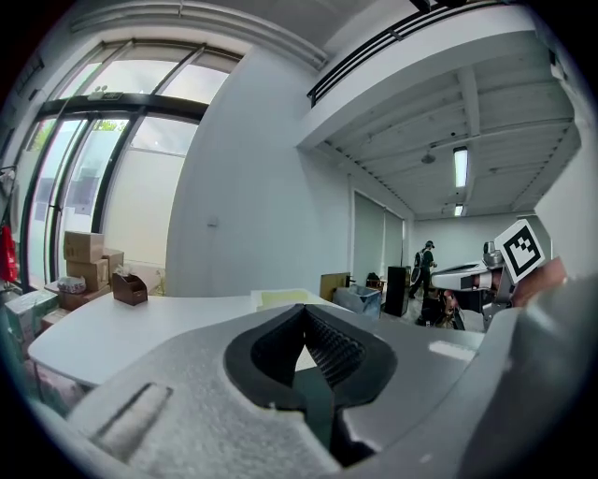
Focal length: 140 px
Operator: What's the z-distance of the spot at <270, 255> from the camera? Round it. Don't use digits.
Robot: one hundred forty-seven centimetres
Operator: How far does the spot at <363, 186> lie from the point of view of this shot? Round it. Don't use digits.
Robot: two hundred seventy-two centimetres
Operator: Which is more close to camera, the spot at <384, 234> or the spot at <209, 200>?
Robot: the spot at <209, 200>
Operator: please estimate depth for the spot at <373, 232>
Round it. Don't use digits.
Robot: three hundred fifteen centimetres
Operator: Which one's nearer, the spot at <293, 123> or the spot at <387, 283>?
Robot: the spot at <293, 123>
